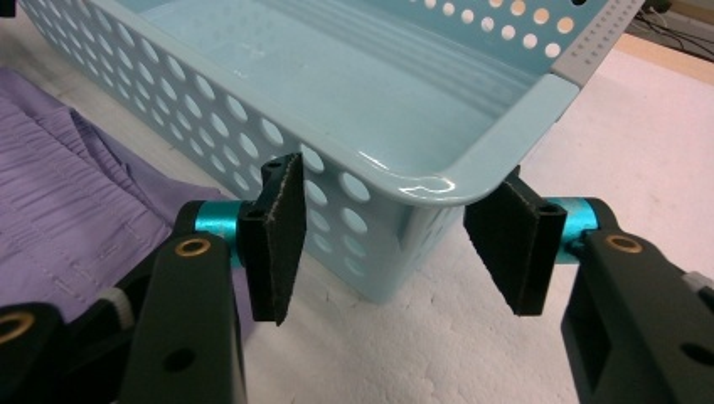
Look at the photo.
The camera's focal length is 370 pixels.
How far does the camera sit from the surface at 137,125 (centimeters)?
19.9 centimeters

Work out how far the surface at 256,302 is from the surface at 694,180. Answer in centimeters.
23.6 centimeters

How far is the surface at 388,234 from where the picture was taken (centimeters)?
8.9 centimeters

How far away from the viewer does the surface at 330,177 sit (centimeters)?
8.7 centimeters

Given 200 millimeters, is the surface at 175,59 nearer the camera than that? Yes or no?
yes

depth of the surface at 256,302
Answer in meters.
0.079 meters

